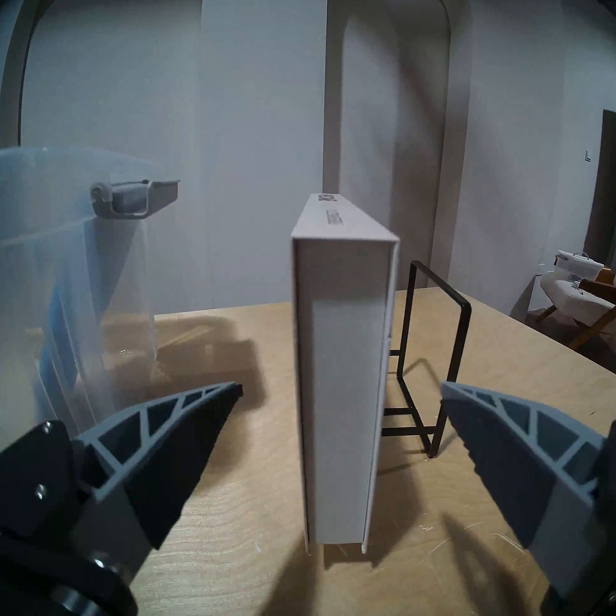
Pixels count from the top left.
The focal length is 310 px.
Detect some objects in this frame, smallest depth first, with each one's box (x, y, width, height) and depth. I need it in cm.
1. white book: [292, 194, 107, 359]; 9.0 cm
2. black metal bookend: [382, 260, 89, 198]; 27.3 cm

